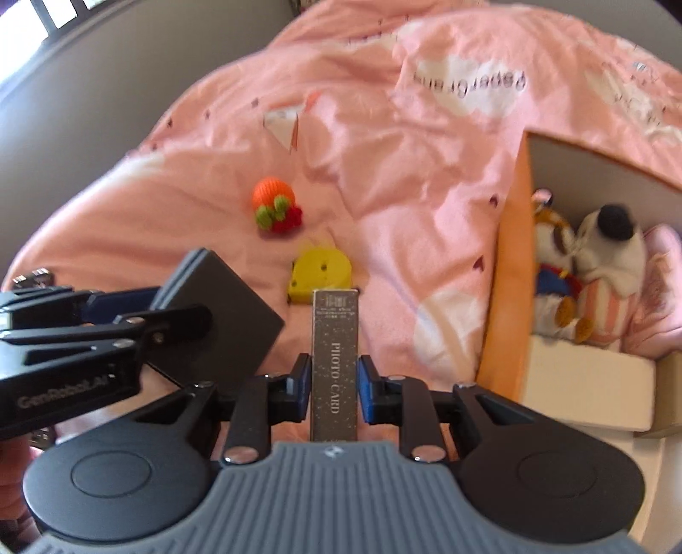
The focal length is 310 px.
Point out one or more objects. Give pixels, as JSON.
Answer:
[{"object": "orange storage box", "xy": [507, 273]}]

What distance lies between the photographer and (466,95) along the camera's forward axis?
36.4cm

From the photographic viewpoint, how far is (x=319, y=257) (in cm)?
28.3

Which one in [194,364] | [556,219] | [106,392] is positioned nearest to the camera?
[106,392]

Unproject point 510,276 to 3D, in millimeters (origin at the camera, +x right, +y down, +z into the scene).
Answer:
(110, -7, 181)

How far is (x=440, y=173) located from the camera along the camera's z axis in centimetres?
31.7

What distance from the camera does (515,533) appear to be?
1.28 inches

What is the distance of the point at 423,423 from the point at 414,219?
244mm

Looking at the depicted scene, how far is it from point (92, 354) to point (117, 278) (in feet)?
0.59

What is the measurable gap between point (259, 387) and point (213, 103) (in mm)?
513

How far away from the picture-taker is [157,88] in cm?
103.4

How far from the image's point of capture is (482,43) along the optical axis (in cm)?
34.1

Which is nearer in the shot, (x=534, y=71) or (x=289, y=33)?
(x=534, y=71)

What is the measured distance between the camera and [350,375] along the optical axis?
140mm

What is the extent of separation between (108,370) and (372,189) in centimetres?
28.9

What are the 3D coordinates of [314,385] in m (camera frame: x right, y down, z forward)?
(-0.010, 0.044, 0.137)

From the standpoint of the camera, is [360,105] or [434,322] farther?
[360,105]

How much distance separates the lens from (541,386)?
180 mm
